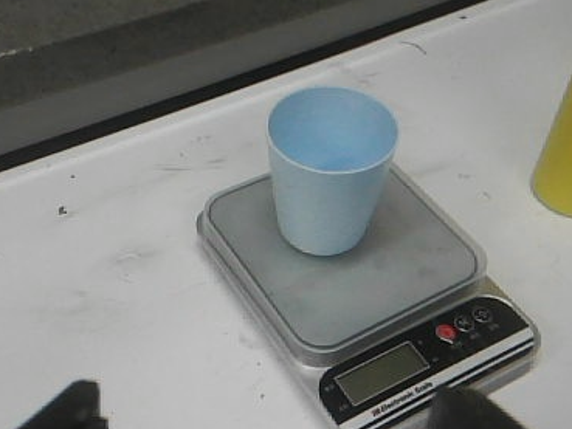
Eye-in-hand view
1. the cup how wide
66 mm.
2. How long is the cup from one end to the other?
99 mm.
